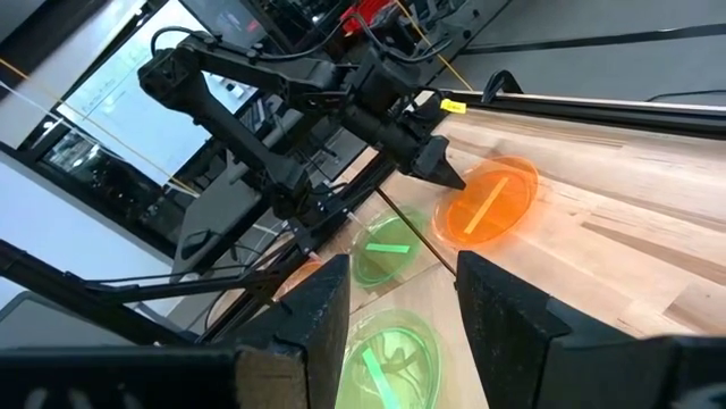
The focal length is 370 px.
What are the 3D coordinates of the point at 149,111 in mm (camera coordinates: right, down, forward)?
(-1836, -767, 3017)

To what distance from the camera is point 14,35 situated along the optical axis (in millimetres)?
2728

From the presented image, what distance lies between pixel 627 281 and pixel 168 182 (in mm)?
3546

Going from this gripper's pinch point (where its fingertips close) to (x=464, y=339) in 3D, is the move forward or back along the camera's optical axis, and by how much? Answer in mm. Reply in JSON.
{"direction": "forward", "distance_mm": 247}

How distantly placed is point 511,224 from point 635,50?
6.784 feet

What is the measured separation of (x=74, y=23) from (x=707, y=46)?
4063 mm

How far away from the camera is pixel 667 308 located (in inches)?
11.87

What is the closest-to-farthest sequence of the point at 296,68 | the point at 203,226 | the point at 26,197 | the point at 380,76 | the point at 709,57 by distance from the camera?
the point at 380,76
the point at 296,68
the point at 203,226
the point at 709,57
the point at 26,197

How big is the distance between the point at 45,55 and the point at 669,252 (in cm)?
392.9

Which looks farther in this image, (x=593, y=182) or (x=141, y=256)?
(x=141, y=256)

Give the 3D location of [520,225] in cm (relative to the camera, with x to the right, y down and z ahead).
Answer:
(18.6, 2.6, 45.8)

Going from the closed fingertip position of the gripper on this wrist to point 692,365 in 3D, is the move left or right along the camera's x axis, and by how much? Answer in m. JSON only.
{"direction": "right", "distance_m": 0.021}

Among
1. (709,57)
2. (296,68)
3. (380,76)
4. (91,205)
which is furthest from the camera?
(91,205)

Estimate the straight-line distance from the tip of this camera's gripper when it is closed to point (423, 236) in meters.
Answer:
0.46

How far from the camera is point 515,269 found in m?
0.42

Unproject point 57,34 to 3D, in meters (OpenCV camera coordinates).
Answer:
(-2.426, -1.311, 2.812)

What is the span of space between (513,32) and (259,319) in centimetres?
346.5

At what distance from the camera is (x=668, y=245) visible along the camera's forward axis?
0.33 m

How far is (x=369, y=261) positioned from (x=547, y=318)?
0.55 meters

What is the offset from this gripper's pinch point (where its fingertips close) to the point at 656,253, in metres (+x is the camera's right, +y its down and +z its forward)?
(0.251, 0.027, 0.225)

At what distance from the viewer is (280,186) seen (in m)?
0.66

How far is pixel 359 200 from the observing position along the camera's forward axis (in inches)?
29.87

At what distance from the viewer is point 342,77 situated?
0.51m

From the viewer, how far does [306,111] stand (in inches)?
19.97

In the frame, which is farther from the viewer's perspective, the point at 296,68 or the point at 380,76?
the point at 296,68

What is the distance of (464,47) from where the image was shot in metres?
3.44

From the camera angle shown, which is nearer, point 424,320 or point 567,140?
point 424,320
